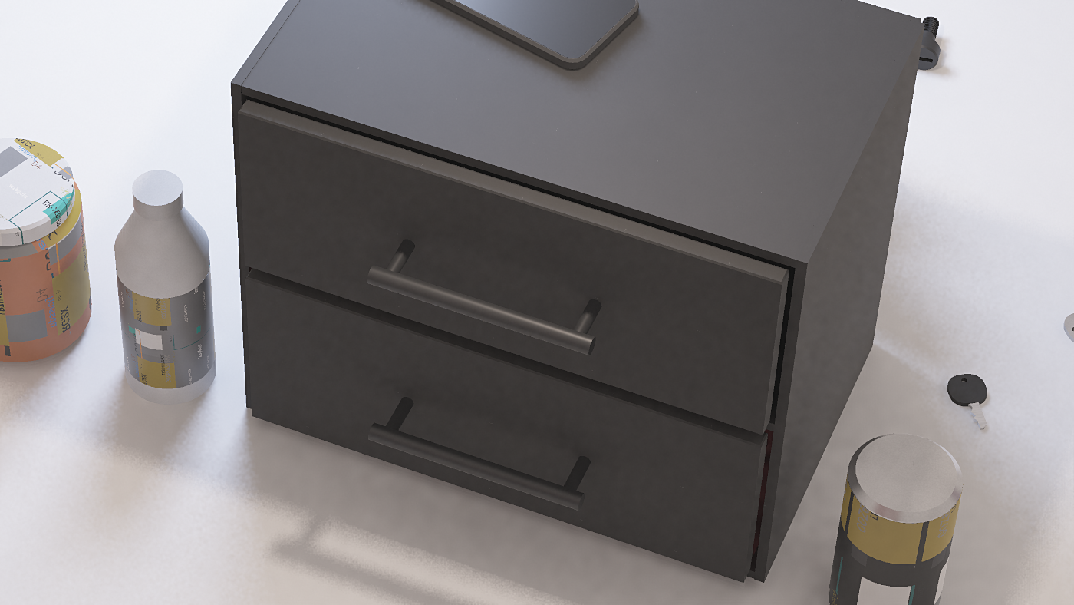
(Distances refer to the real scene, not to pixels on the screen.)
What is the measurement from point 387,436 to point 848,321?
28.6 centimetres

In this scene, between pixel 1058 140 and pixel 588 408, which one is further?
pixel 1058 140

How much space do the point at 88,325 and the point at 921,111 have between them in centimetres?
59.1

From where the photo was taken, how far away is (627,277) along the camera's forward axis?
5.944 feet

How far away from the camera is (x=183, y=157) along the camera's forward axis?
7.215 ft

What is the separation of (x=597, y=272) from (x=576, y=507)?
0.167m

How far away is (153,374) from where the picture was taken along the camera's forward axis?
203.1cm

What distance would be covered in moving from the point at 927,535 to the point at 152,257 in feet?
1.604

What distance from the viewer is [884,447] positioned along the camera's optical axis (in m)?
1.886

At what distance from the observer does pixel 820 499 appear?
2.016 meters

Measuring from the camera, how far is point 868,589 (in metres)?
1.906

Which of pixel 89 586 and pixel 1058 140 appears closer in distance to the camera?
pixel 89 586

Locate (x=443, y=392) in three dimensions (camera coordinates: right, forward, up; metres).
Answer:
(-0.055, 1.945, -0.053)

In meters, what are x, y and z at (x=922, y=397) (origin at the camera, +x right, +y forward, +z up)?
(0.244, 2.076, -0.060)

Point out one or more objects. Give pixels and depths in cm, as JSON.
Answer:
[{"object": "bolt", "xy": [929, 44], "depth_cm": 226.6}, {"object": "key", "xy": [969, 395], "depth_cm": 207.4}]

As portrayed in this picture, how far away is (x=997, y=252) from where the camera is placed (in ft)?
7.099

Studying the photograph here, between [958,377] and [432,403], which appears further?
[958,377]

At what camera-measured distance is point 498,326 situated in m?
1.884
